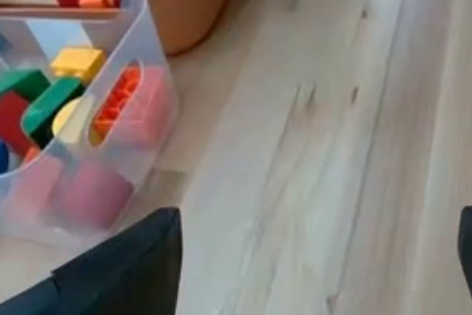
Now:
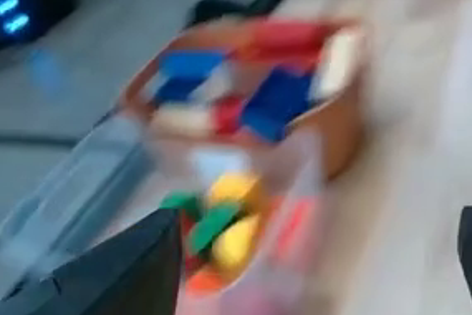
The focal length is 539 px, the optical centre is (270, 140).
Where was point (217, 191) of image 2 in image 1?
[57, 67]
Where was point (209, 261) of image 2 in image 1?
[46, 141]
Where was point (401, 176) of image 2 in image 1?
[265, 43]
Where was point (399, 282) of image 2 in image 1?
[250, 154]
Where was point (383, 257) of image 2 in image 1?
[237, 129]
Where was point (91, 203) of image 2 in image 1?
out of view
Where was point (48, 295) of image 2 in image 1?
on the gripper
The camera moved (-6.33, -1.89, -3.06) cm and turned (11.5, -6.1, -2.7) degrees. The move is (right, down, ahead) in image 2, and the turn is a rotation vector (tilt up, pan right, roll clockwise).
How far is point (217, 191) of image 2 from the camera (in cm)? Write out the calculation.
Same point in image 1: (57, 67)
Lens distortion: small
Corrected for the turn = (57, 67) rotated by (-11.5, 6.1, 2.7) degrees = (123, 168)
Disparity in x = 123 - 217 = -94 px
Pixels from centre = 123 - 270 = -147 px
Depth = (focal length * move right - pixels from centre * move ahead) / disparity = (539 * (-6.33) - (-147) * (-3.06)) / (-94) = (-3411.87 - 449.82) / (-94) = -3861.69 / (-94) = 41.1 cm
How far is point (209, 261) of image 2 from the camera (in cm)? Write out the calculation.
Same point in image 1: (46, 141)
Lens distortion: small
Corrected for the turn = (46, 141) rotated by (-11.5, 6.1, 2.7) degrees = (105, 239)
Disparity in x = 105 - 209 = -104 px
Pixels from centre = 105 - 270 = -165 px
Depth = (focal length * move right - pixels from centre * move ahead) / disparity = (539 * (-6.33) - (-165) * (-3.06)) / (-104) = (-3411.87 - 504.9) / (-104) = -3916.77 / (-104) = 37.7 cm
